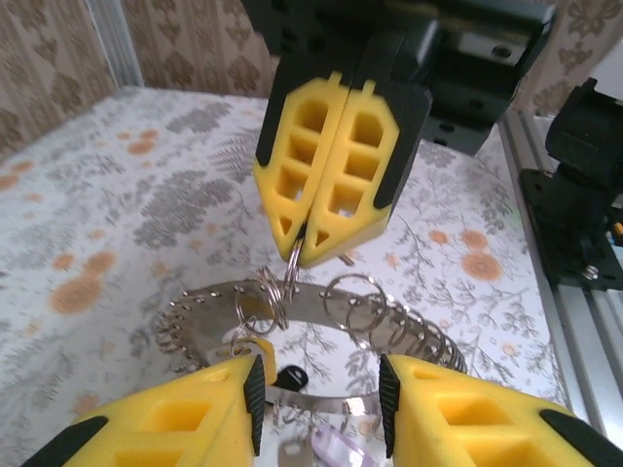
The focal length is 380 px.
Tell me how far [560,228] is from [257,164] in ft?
1.32

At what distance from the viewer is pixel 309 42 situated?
5.01 inches

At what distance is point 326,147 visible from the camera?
0.12 metres

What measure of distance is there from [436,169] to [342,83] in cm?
43.3

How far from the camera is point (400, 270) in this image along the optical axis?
38.2cm

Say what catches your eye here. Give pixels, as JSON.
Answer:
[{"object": "small wire ring", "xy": [290, 266]}, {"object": "keyring", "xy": [200, 305]}]

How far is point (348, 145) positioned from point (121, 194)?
442 mm

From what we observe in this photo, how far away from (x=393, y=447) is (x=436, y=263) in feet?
1.08

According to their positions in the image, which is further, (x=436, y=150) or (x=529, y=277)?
(x=436, y=150)

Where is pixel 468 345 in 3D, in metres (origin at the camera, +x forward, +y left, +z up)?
(0.318, -0.130, -0.094)

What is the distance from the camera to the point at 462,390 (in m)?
0.07

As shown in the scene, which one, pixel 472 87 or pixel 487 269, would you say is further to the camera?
pixel 487 269

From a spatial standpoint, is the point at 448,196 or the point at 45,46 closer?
the point at 448,196

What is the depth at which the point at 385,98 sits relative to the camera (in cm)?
11.8

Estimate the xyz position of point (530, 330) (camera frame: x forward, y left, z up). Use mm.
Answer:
(330, -189, -84)

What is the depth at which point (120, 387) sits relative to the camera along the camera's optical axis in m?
0.29

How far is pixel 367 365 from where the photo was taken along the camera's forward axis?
1.004 ft

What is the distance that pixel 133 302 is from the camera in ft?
1.16
